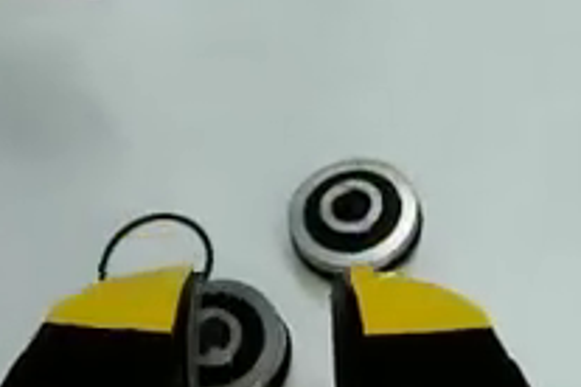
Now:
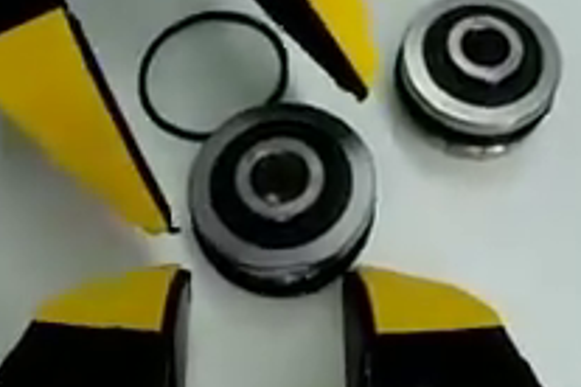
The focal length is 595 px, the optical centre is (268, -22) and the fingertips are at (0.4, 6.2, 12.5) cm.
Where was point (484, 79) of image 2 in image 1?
[355, 231]
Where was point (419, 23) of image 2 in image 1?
[301, 195]
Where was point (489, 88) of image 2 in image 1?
[362, 236]
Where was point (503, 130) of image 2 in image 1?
[381, 263]
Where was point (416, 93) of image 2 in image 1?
[307, 253]
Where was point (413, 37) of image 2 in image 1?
[297, 209]
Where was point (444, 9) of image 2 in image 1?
[318, 181]
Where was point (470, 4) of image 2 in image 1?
[338, 173]
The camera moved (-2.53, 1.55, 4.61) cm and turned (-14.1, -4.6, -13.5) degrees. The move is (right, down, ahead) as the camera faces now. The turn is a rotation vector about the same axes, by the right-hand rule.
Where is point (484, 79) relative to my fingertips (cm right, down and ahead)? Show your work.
Same point in image 1: (355, 231)
Lens distortion: too large to triangulate
Depth ≈ 13.4 cm
Right of the camera ≈ 5.2 cm
Down from the camera ≈ 2.4 cm
From the fingertips = (right, down, depth) - fingertips = (5.2, 2.4, 13.4) - (0.4, 6.2, 12.5) = (4.8, -3.8, 0.9) cm
Would closing now pinch that exact spot? no
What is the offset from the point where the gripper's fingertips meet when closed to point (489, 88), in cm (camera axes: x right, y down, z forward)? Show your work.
Same point in image 1: (362, 236)
Lens distortion: too large to triangulate
Depth ≈ 13.4 cm
Right of the camera ≈ 5.3 cm
Down from the camera ≈ 2.6 cm
From the fingertips = (right, down, depth) - fingertips = (5.3, 2.6, 13.4) - (0.4, 6.2, 12.5) = (4.9, -3.6, 0.9) cm
Would closing now pinch that exact spot? no
